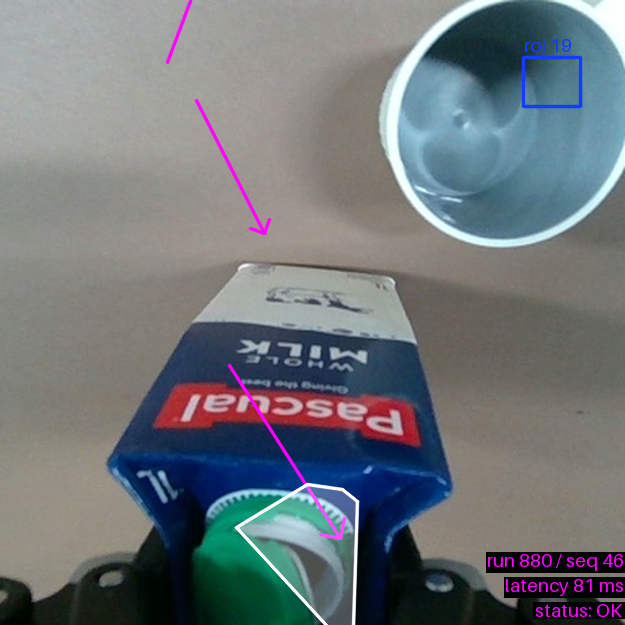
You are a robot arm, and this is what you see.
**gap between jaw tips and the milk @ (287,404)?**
It measures 1.9 in.

